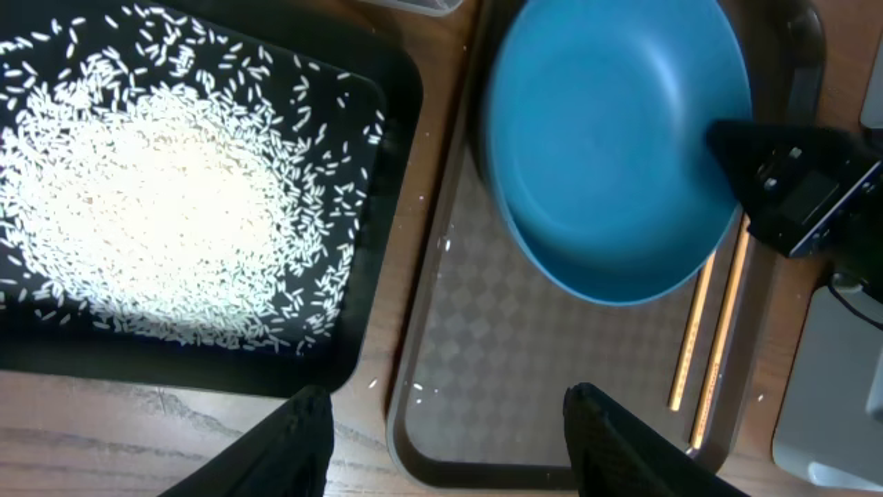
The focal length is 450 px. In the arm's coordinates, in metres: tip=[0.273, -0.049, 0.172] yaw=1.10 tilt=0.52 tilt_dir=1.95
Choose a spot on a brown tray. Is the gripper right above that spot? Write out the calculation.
Brown tray: at (511, 340)
Going straight down, the gripper lands at: (335, 284)
Offset right in the image ≈ 0.116 m
Offset up in the image ≈ -0.043 m
Image right, in the arm's axes = (cos(yaw), sin(yaw)) = (cos(1.10), sin(1.10)) = (0.454, 0.891)
Image up, in the arm's axes = (-sin(yaw), cos(yaw)) = (-0.891, 0.454)
Move = offset right × image right + offset up × image up = 0.116 × (0.454, 0.891) + (-0.043) × (-0.891, 0.454) = (0.091, 0.084) m
Goal = tip + move = (0.273, -0.049) + (0.091, 0.084) = (0.364, 0.035) m
Length of the move = √(0.091² + 0.084²) = 0.124 m
Lined up (within 0.02 m)? 0.124 ≥ 0.02, so no
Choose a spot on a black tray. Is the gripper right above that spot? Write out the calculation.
Black tray: at (84, 352)
Going straight down, the gripper lands at: (335, 284)
Offset right in the image ≈ -0.119 m
Offset up in the image ≈ -0.026 m
Image right, in the arm's axes = (cos(yaw), sin(yaw)) = (cos(1.10), sin(1.10)) = (0.454, 0.891)
Image up, in the arm's axes = (-sin(yaw), cos(yaw)) = (-0.891, 0.454)
Move = offset right × image right + offset up × image up = -0.119 × (0.454, 0.891) + (-0.026) × (-0.891, 0.454) = (-0.031, -0.118) m
Goal = tip + move = (0.273, -0.049) + (-0.031, -0.118) = (0.242, -0.167) m
Length of the move = √((-0.031)² + (-0.118)²) = 0.122 m
Lined up (within 0.02 m)? 0.122 ≥ 0.02, so no
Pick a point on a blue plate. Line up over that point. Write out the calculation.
Blue plate: at (621, 75)
Going straight down, the gripper lands at: (335, 284)
Offset right in the image ≈ 0.190 m
Offset up in the image ≈ 0.138 m
Image right, in the arm's axes = (cos(yaw), sin(yaw)) = (cos(1.10), sin(1.10)) = (0.454, 0.891)
Image up, in the arm's axes = (-sin(yaw), cos(yaw)) = (-0.891, 0.454)
Move = offset right × image right + offset up × image up = 0.190 × (0.454, 0.891) + 0.138 × (-0.891, 0.454) = (-0.037, 0.232) m
Goal = tip + move = (0.273, -0.049) + (-0.037, 0.232) = (0.236, 0.183) m
Length of the move = √((-0.037)² + 0.232²) = 0.235 m
Lined up before the move (within 0.02 m)? 0.235 ≥ 0.02, so no
